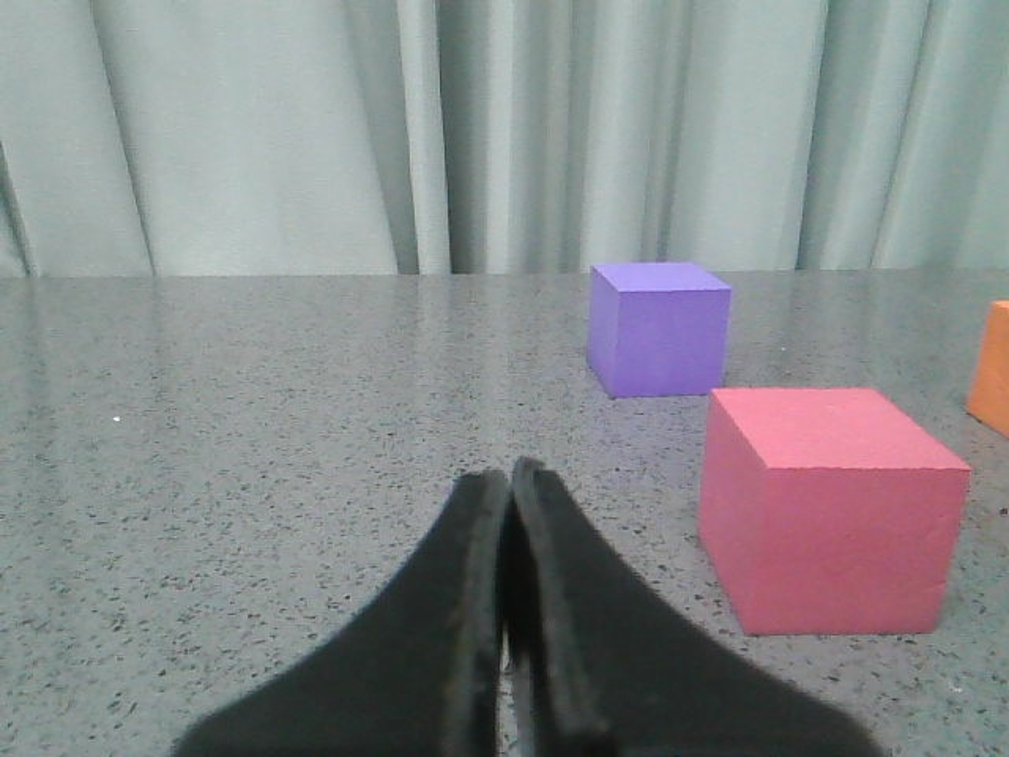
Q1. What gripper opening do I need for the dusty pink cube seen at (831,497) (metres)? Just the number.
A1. 0.083

